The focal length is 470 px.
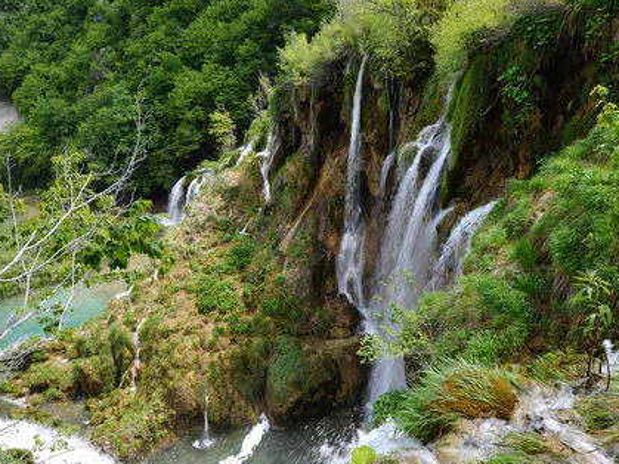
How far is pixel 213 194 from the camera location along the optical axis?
867 inches

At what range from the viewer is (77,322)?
20.3 meters

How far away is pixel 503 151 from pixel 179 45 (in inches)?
1198

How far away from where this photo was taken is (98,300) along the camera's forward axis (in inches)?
847

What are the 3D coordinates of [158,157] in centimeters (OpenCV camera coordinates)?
(-923, -458, 3009)

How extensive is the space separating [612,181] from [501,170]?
3.98 metres

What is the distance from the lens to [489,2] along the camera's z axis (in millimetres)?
8917

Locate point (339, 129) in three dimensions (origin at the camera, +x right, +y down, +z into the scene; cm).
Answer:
(109, -364, 1672)

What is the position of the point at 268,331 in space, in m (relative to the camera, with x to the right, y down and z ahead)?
(-1.30, 3.22, 15.09)

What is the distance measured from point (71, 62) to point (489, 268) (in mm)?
45297

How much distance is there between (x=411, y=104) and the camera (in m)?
12.4

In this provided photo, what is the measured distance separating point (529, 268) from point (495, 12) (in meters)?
5.66

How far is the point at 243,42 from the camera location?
30.8 meters

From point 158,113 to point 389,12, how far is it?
22303 mm

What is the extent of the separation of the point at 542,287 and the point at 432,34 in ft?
26.1

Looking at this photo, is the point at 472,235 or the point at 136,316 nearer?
the point at 472,235

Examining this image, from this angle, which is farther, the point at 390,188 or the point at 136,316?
the point at 136,316

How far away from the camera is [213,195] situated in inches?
865

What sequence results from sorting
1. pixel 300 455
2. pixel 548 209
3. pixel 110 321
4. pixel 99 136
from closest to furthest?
pixel 548 209
pixel 300 455
pixel 110 321
pixel 99 136

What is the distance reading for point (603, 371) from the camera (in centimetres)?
390

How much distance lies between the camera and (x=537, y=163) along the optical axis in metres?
8.16

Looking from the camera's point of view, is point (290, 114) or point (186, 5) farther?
point (186, 5)

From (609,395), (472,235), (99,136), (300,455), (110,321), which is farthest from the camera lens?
(99,136)
